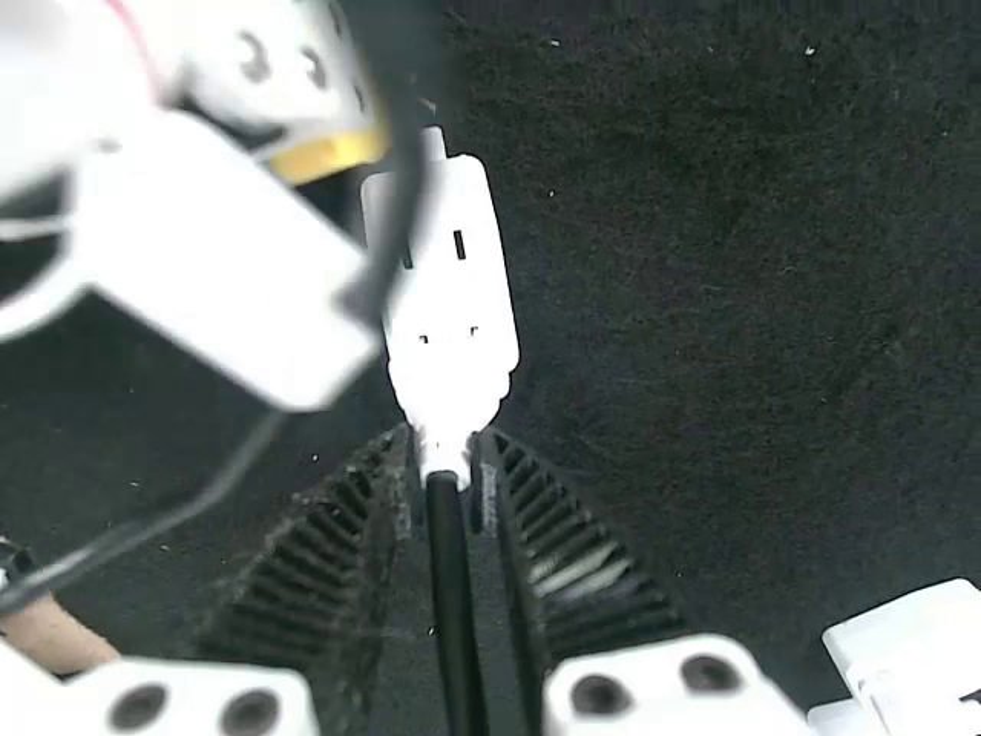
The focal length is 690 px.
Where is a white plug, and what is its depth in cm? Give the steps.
Location: (451, 336)
Edge pixels: (386, 314), (510, 301)
Span in pixels = √((510 − 386)² + (314 − 301)²) = 125 px
True span ≈ 2.6 cm
Distance from the camera = focal length × true span / span in pixels = 690 × 2.6 / 125 = 14.4 cm
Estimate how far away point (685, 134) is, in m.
0.165
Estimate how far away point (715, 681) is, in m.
0.077
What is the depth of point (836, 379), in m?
0.196
